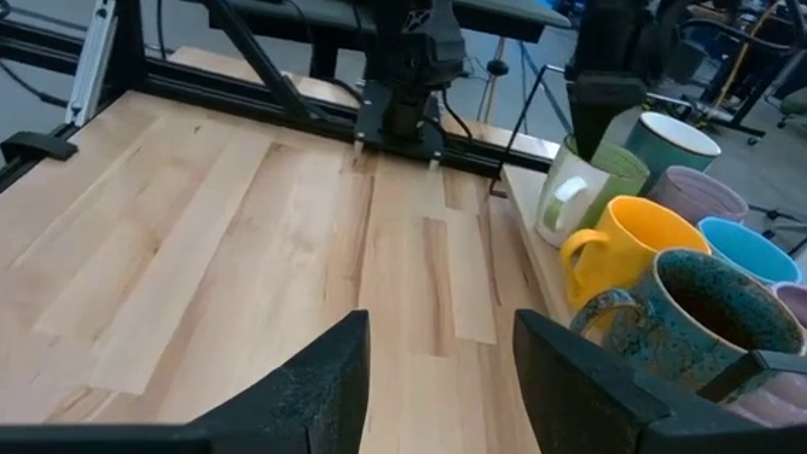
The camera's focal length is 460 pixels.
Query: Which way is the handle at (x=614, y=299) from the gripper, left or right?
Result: right
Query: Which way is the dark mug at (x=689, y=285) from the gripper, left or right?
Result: right
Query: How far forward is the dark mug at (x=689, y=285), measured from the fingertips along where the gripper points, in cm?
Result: 22.0
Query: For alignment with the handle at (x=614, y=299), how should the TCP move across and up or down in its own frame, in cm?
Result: right: 12.5, down: 8.0
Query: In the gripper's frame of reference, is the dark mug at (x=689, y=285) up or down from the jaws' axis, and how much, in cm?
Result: down: 9.4
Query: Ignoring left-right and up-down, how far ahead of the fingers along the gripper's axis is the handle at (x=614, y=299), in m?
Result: 0.170
